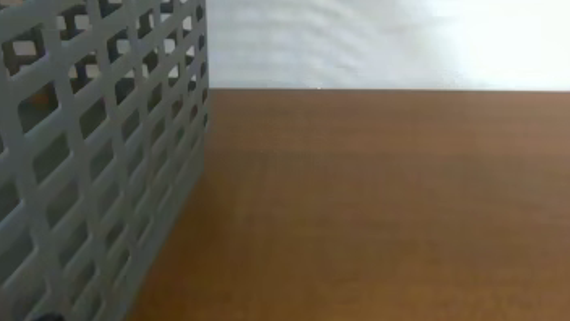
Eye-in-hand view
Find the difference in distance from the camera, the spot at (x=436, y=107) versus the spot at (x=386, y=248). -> around 19.7 centimetres
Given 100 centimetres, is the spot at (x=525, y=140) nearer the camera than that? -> yes
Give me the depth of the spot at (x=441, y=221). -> around 39.4 centimetres
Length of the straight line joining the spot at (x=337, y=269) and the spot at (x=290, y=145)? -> around 18.6 centimetres
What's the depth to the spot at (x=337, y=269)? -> around 36.0 centimetres
